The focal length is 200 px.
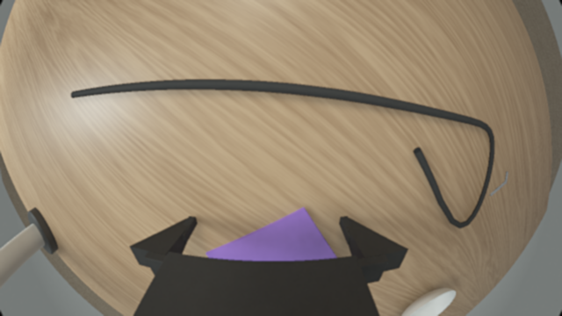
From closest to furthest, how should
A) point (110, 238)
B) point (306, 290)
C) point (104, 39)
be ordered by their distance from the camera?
point (306, 290) → point (104, 39) → point (110, 238)

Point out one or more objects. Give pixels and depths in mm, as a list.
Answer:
- bowl (433, 305): 171 mm
- hex key (500, 185): 124 mm
- tile (279, 241): 132 mm

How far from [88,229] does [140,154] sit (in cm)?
15.1

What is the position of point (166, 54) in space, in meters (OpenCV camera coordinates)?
(-0.072, -0.065, 0.099)

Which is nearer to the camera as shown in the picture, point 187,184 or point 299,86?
point 299,86

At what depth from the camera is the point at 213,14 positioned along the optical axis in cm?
9.2

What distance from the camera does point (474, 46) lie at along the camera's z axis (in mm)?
90

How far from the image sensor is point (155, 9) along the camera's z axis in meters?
0.088

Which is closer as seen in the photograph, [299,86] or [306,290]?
[306,290]

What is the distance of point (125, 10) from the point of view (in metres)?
0.086

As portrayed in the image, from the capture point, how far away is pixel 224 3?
0.090 m

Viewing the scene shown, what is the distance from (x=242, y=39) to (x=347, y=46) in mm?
60

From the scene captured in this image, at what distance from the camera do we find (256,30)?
9.6 centimetres

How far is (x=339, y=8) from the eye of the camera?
9.1 centimetres

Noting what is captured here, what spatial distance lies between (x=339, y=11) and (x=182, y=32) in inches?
3.78

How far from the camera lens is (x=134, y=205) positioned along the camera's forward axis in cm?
12.8

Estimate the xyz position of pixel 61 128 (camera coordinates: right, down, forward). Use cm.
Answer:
(-22.1, -3.0, 10.9)

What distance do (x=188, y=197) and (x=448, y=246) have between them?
253 mm
